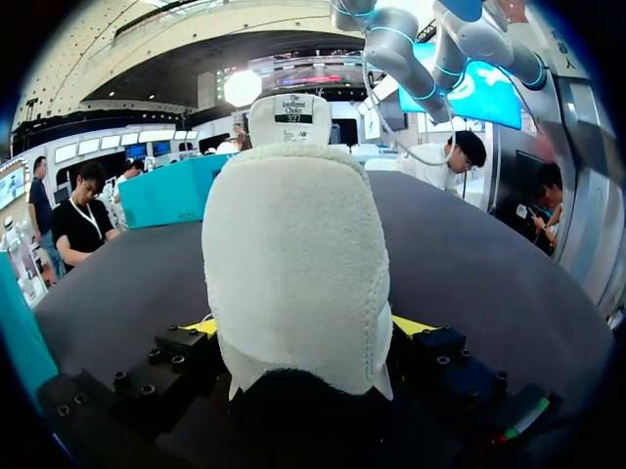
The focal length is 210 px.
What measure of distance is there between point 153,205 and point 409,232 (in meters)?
0.547

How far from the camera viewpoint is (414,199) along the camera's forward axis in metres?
0.447

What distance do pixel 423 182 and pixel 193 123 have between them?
25.077 feet

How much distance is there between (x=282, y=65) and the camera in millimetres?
4470

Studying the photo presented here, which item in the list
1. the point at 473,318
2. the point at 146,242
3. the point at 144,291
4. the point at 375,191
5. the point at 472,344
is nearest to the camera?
the point at 472,344

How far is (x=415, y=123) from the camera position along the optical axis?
3848mm

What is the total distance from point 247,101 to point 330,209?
5585 mm

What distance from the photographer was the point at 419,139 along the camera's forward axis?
151.56 inches

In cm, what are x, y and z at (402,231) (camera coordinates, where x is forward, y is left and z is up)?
(29.1, -13.7, 1.2)

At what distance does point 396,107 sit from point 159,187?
595.1cm

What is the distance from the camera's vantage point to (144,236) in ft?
1.163

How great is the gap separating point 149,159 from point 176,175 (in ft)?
21.836

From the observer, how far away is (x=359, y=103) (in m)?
5.420

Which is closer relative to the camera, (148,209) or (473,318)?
(473,318)

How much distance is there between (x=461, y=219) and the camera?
0.320 meters

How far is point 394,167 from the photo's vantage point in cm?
130.8

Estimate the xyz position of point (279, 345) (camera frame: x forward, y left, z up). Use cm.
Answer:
(5.1, 0.9, -2.9)

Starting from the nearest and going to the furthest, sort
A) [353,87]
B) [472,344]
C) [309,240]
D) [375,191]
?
[309,240] → [472,344] → [375,191] → [353,87]

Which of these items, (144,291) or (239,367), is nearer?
(239,367)

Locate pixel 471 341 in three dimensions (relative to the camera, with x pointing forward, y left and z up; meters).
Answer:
(0.105, -0.120, -0.077)

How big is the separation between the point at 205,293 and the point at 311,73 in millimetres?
6753

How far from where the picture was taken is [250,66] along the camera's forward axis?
4.377 meters
